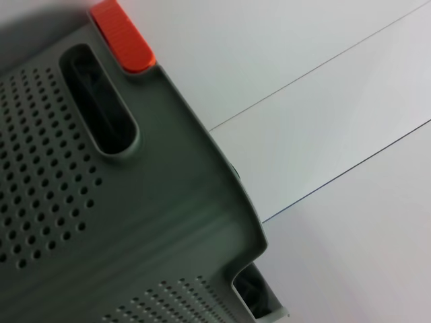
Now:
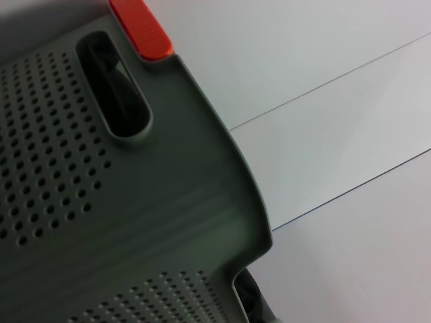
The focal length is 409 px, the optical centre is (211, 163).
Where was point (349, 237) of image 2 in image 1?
[353, 215]
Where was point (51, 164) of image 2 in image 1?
[44, 185]
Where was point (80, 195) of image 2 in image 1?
[74, 215]
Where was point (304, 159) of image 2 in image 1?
[302, 142]
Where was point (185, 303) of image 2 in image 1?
[187, 306]
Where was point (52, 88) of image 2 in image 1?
[39, 106]
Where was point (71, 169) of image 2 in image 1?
[63, 189]
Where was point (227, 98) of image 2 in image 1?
[219, 91]
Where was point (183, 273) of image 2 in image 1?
[182, 280]
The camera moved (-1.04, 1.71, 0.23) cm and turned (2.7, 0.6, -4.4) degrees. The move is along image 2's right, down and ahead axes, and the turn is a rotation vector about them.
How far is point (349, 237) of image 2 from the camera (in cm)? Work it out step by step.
Same point in image 1: (353, 215)
Lens distortion: small
Corrected for the turn = (353, 215) rotated by (-2.7, -0.6, 4.4) degrees = (344, 245)
Shift in y = 245 - 237 = 8 px, too small to triangulate
Estimated depth ≈ 86.2 cm
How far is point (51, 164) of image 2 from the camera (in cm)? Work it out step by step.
Same point in image 1: (44, 185)
Lens distortion: small
Corrected for the turn = (44, 185) rotated by (-2.7, -0.6, 4.4) degrees = (37, 191)
Shift in y = 191 - 164 = 27 px
Pixels from centre = 191 - 163 = 28 px
Depth = (focal length * move down - pixels from centre * move ahead) / shift = (409 * 1.71 - 28 * 0.23) / 27 = (699.39 - 6.44) / 27 = 692.95 / 27 = 25.7 cm
